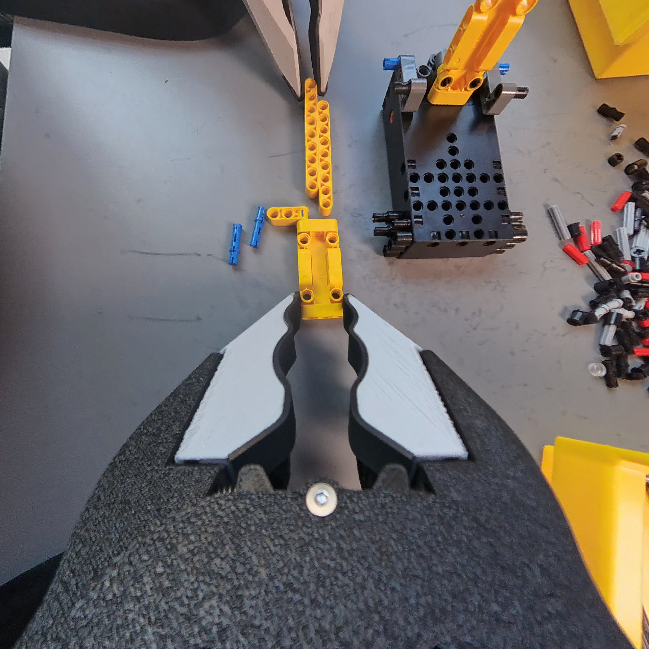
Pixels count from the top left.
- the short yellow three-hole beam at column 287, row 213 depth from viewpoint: 0.16 metres.
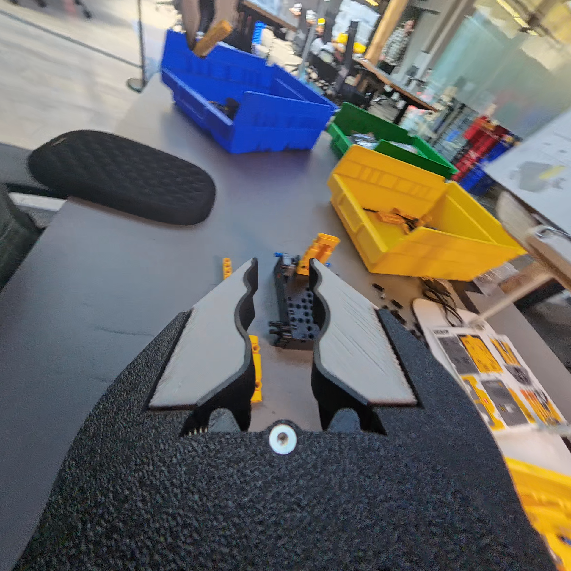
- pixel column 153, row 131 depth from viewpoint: 0.39 metres.
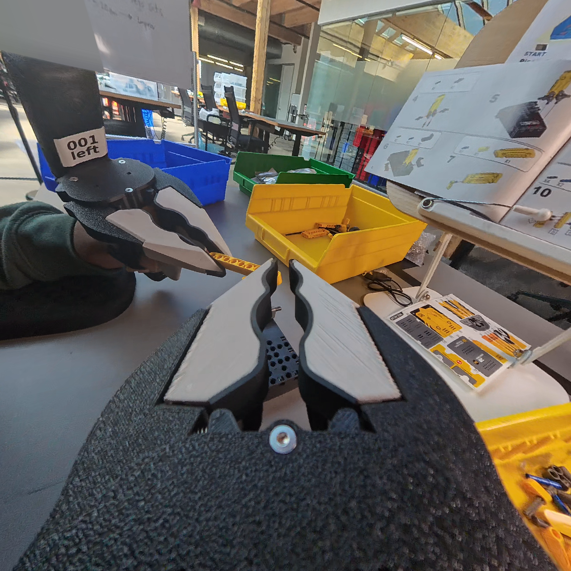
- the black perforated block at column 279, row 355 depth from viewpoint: 0.24 metres.
